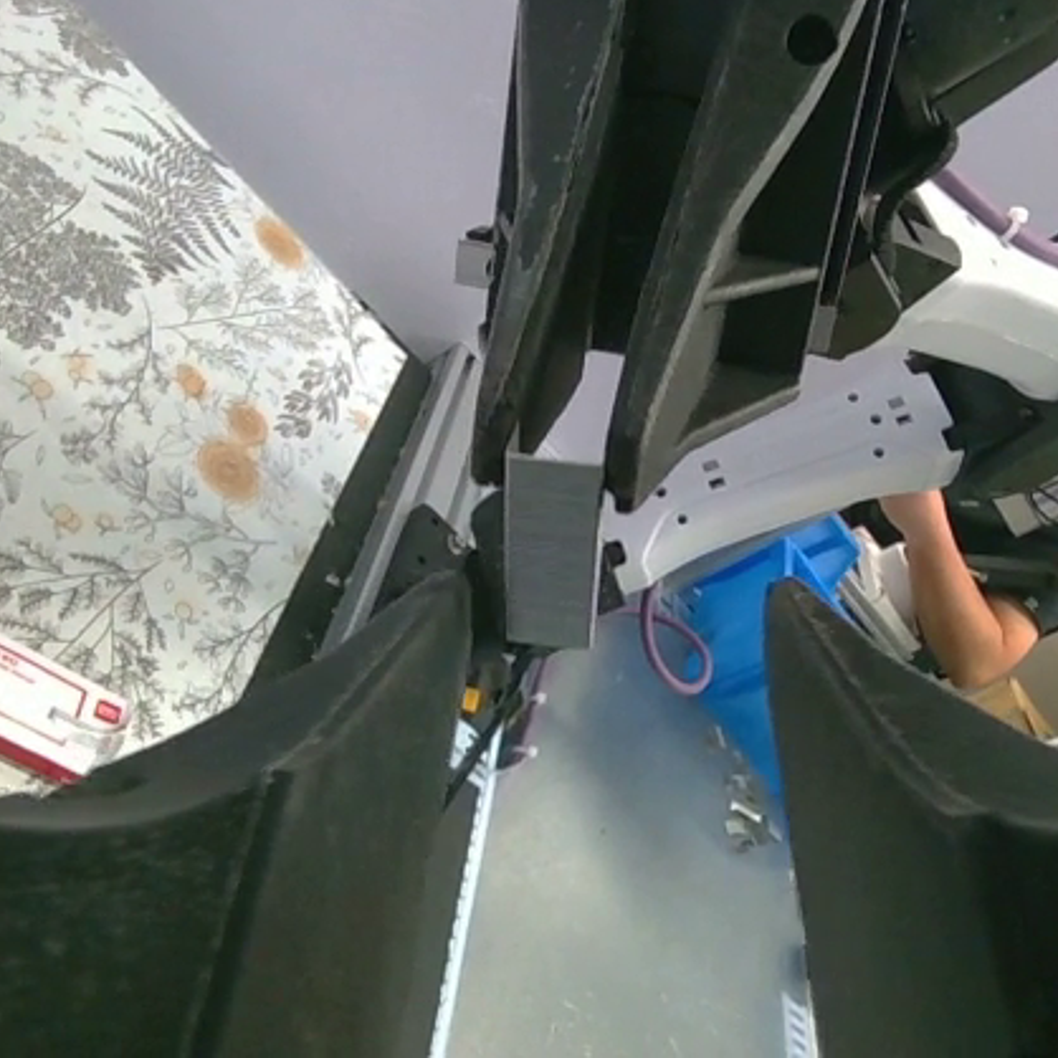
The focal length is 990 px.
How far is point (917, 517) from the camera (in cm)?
137.8
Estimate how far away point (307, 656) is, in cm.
52.2
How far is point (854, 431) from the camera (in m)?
0.52
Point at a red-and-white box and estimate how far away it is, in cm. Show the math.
Pixel: (46, 717)
Edge pixels: (7, 757), (56, 663)
Apparent span = sqrt((56 - 7)**2 + (757 - 663)**2) = 106 px
Actual span ~ 3.8 cm
Depth = focal length * actual span / apparent span = 990 * 3.8 / 106 = 35.5 cm
